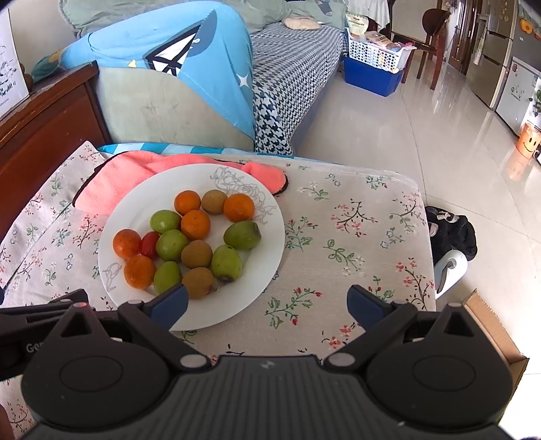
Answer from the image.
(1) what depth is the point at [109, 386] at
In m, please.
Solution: 0.040 metres
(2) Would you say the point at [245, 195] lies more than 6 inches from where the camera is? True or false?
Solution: True
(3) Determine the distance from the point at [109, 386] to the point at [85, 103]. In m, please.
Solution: 0.504 metres
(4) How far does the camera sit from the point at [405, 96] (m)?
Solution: 1.389 metres
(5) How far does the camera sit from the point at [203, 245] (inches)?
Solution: 8.9 inches
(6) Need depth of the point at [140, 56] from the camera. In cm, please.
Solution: 28.4 centimetres
